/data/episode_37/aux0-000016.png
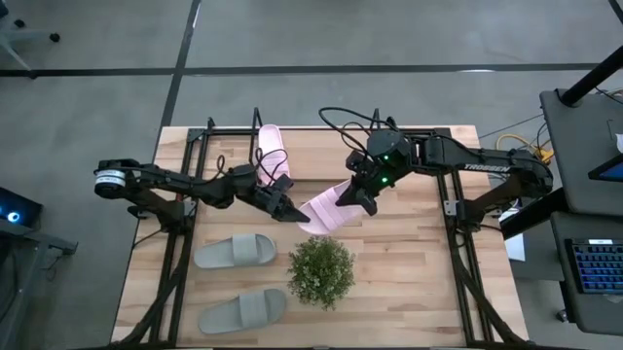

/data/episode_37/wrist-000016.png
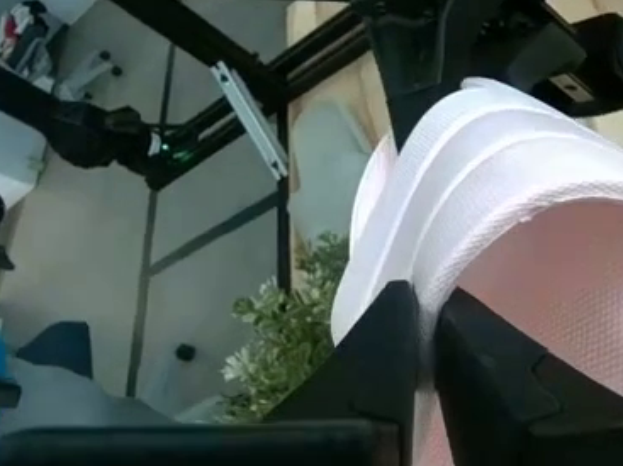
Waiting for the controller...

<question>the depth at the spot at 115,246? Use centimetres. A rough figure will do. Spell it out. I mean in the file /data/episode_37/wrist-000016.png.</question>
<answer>two hundred eighty-two centimetres</answer>
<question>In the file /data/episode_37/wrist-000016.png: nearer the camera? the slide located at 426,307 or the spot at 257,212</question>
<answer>the slide located at 426,307</answer>
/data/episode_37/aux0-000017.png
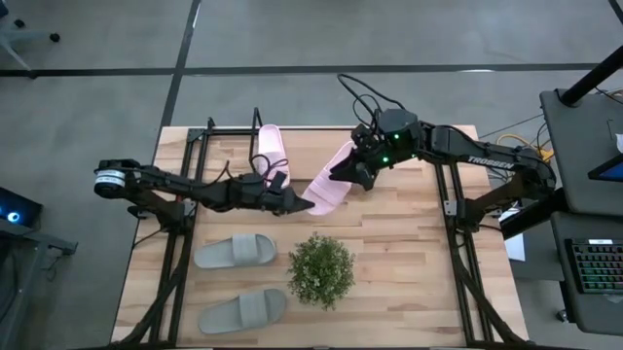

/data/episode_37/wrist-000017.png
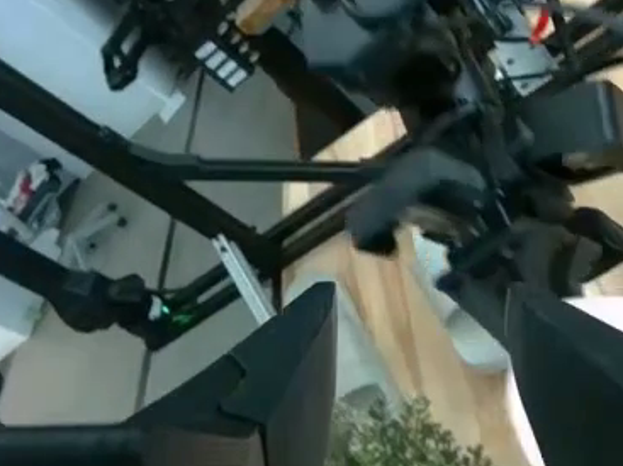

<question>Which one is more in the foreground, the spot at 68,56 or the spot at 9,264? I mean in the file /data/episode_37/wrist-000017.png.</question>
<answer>the spot at 9,264</answer>
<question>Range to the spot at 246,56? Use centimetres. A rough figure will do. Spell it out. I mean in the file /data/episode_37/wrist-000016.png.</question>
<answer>sixty-six centimetres</answer>
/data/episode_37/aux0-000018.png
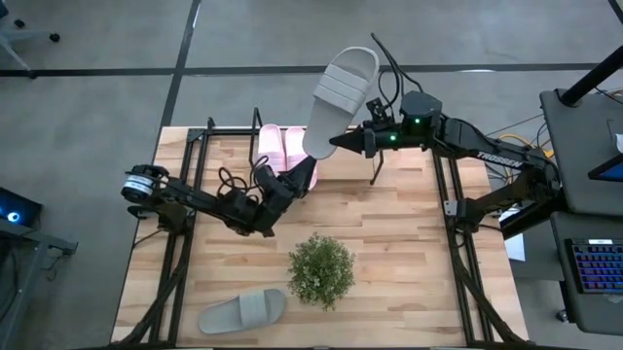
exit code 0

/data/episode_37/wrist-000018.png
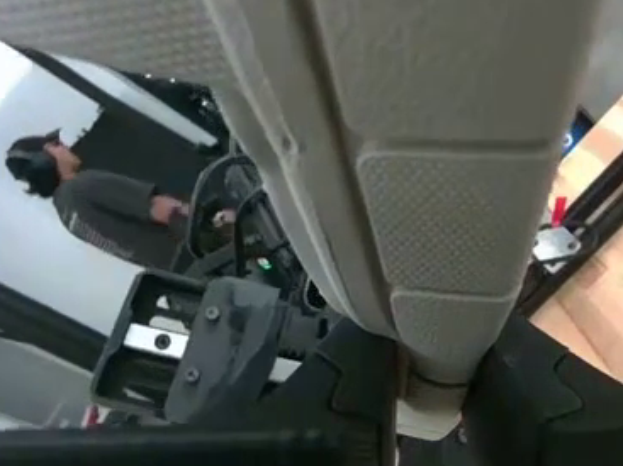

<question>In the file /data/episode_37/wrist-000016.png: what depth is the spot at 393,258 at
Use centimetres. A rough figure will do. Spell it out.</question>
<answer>twelve centimetres</answer>
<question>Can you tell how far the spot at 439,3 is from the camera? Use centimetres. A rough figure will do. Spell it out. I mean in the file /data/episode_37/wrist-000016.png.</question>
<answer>eighteen centimetres</answer>
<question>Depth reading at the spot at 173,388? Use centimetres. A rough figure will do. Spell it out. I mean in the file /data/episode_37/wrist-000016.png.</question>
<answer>two hundred nine centimetres</answer>
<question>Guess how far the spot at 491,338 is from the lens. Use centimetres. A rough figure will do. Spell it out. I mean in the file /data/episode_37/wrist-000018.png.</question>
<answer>eight centimetres</answer>
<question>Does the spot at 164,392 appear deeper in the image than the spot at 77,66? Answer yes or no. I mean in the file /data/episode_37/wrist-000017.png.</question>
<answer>no</answer>
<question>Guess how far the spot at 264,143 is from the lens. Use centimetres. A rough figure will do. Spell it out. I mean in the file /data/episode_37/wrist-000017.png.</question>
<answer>two hundred ninety-six centimetres</answer>
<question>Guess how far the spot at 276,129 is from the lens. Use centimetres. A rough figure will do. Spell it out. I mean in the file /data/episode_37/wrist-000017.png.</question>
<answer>two hundred ninety-five centimetres</answer>
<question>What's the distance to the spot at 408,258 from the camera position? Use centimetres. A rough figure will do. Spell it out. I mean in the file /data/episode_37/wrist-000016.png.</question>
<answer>twelve centimetres</answer>
